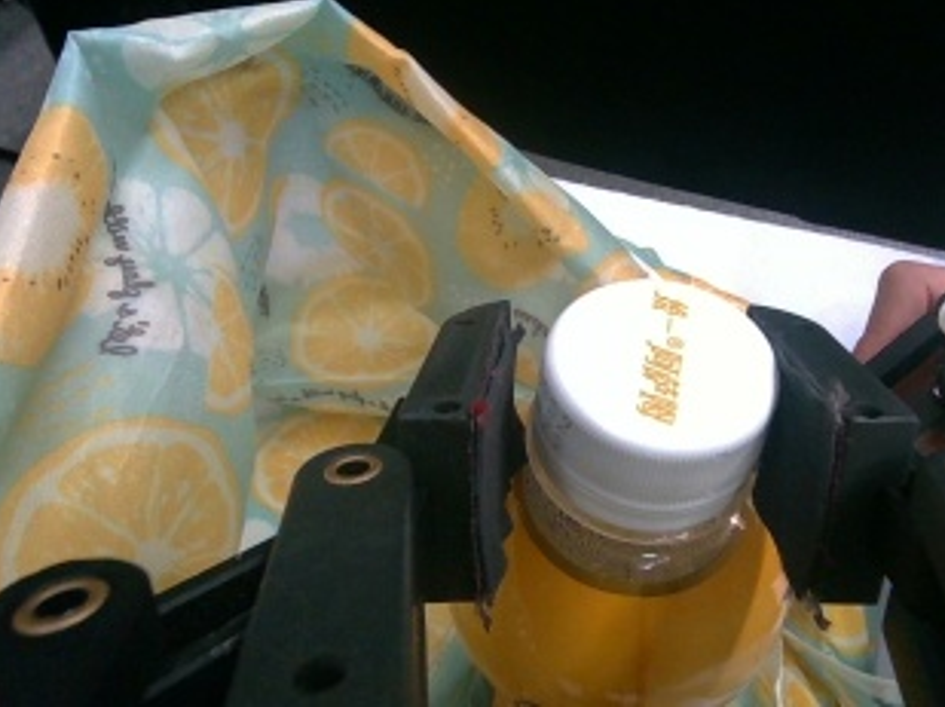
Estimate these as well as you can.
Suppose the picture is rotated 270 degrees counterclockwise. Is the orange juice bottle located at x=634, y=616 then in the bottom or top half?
Bottom.
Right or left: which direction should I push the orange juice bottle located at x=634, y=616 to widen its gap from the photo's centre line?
Right.
